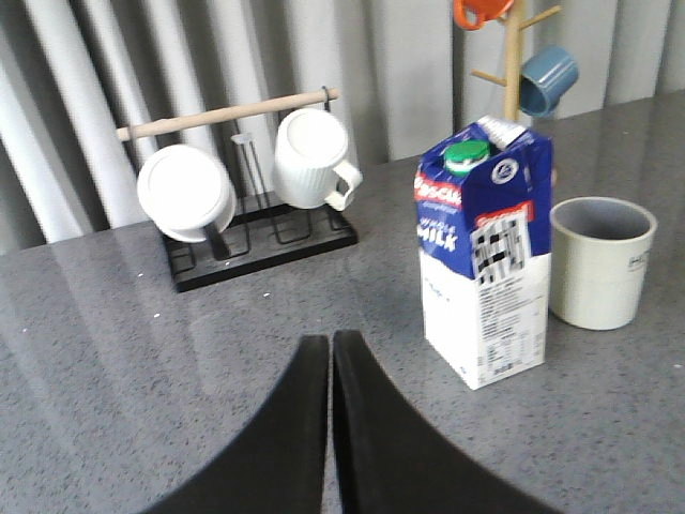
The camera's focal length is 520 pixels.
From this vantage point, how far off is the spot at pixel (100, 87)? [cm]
Close to 66.2 centimetres.
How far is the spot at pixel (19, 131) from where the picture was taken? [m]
Estimated at 0.646 metres.
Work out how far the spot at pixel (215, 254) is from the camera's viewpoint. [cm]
Estimated at 54.0 centimetres.
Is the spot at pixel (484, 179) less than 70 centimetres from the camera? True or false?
True
